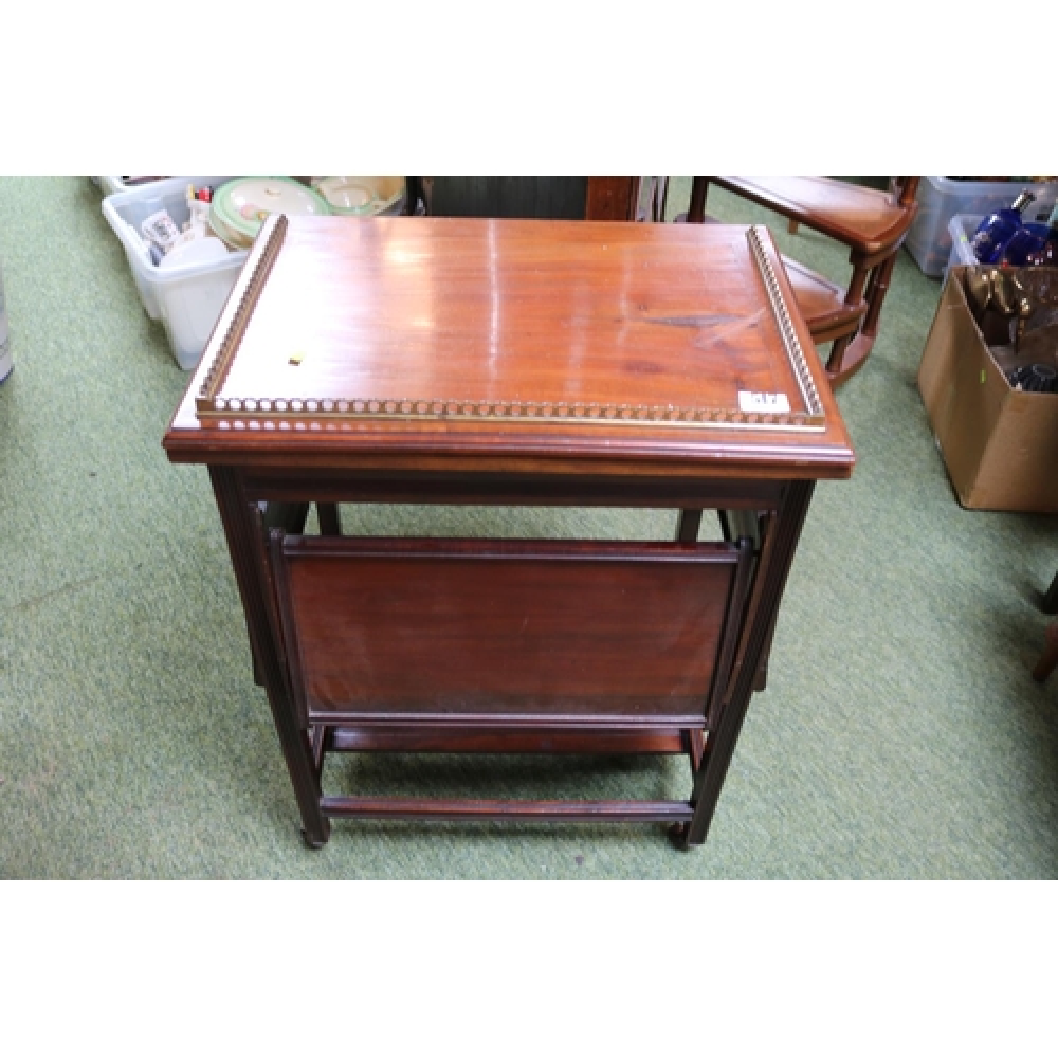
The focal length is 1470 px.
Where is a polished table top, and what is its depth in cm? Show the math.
Pixel: (515, 345)
Opposite edges: (210, 345), (813, 352)
Size in the image = √((813 - 210)² + (352 - 345)²) = 603 px
Real size ≈ 57.3 cm
Depth = focal length × real size / size in the image = 1470 × 57.3 / 603 = 139.7 cm
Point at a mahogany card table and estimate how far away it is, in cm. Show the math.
Pixel: (513, 432)
Opposite edges: (170, 458), (805, 515)
Size in the image = √((805 - 170)² + (515 - 458)²) = 638 px
Real size ≈ 61.9 cm
Depth = focal length × real size / size in the image = 1470 × 61.9 / 638 = 142.6 cm
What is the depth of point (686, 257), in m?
1.52
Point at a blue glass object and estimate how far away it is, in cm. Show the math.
Pixel: (999, 229)
Opposite edges: (978, 259), (1029, 191)
Size in the image = √((1029 - 978)² + (259 - 191)²) = 85 px
Real size ≈ 12.7 cm
Depth = focal length × real size / size in the image = 1470 × 12.7 / 85 = 219.6 cm
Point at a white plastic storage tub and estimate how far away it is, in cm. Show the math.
Pixel: (178, 282)
Opposite edges: (147, 185), (202, 354)
Size in the image = √((202 - 147)² + (354 - 185)²) = 178 px
Real size ≈ 26.7 cm
Depth = focal length × real size / size in the image = 1470 × 26.7 / 178 = 220.5 cm
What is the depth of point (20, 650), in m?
1.81
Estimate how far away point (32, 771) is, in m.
1.70
